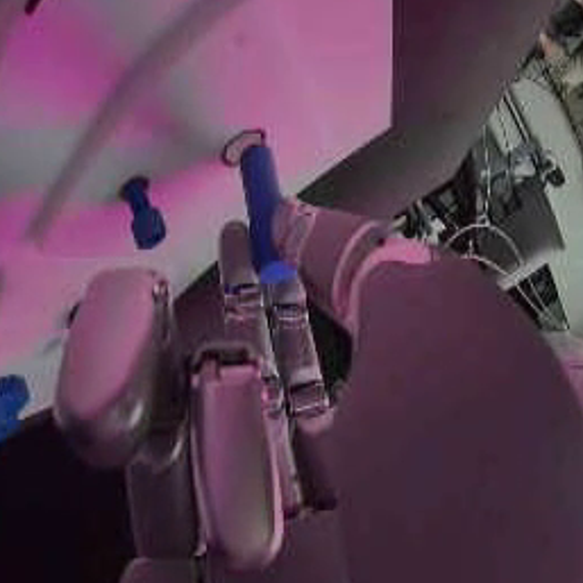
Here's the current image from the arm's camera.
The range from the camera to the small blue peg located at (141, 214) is 11.1cm.
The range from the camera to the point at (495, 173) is 117.0cm.
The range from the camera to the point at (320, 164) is 20.7cm.
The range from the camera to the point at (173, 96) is 9.0cm.
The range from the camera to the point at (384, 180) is 32.9cm.
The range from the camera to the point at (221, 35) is 8.1cm.
